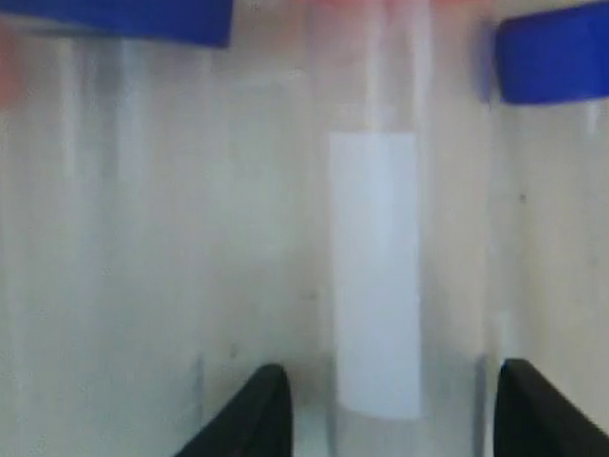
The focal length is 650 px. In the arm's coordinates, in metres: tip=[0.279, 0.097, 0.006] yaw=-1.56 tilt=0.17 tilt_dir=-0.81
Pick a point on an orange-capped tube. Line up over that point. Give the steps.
Orange-capped tube: pixel (397, 281)
Going straight down, the gripper lands at: (389, 410)
Error right in the image ≈ 0.000 m
Error up in the image ≈ 0.027 m
Image right, in the arm's axes = (cos(yaw), sin(yaw)) = (cos(-1.56), sin(-1.56)) = (0.011, -1.000)
Image up, in the arm's axes = (-sin(yaw), cos(yaw)) = (1.000, 0.011)
Move = error right × image right + error up × image up = 0.000 × (0.011, -1.000) + 0.027 × (1.000, 0.011) = (0.027, 0.000) m
Goal = tip + move = (0.279, 0.097) + (0.027, 0.000) = (0.306, 0.097) m
Length of the move = √(0.027² + 0.000²) = 0.027 m
Lined up to begin with (within 0.02 m)? 0.027 ≥ 0.02, so no
